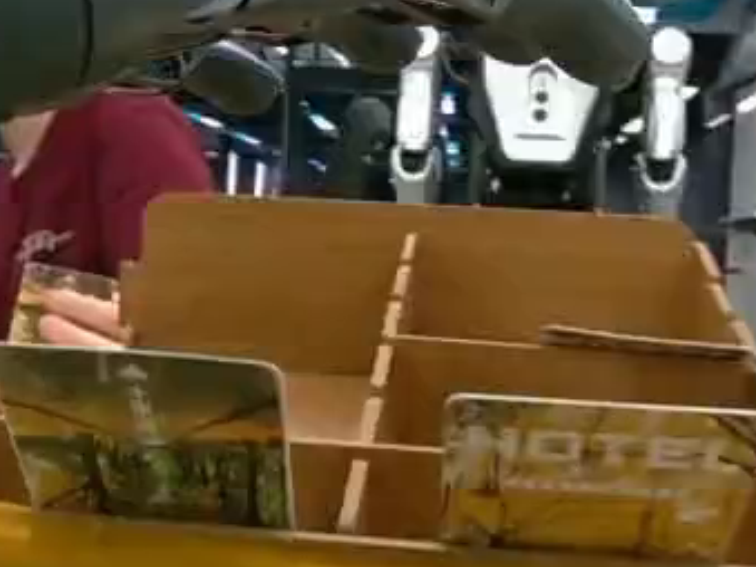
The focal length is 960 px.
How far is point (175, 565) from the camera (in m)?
0.19
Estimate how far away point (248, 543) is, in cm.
18.6
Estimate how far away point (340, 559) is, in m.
0.18
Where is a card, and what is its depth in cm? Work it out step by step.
Location: (146, 429)
Edge pixels: (8, 423), (286, 445)
Span in pixels = √((286 - 8)² + (445 - 423)²) = 279 px
Physical span ≈ 5.3 cm
Depth = focal length × physical span / span in pixels = 960 × 5.3 / 279 = 18.2 cm
